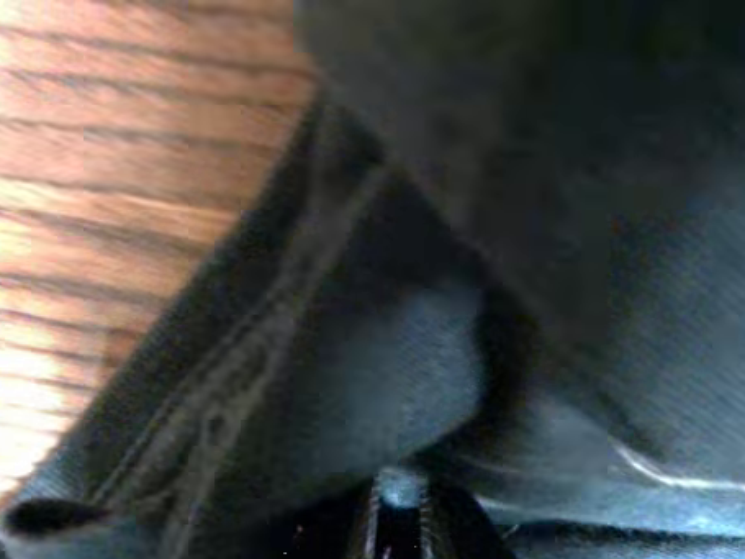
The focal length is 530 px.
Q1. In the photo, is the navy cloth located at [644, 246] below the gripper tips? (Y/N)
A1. N.

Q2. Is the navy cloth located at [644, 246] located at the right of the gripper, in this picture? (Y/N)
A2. Y.

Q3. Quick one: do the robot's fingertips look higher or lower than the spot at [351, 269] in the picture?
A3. Lower.

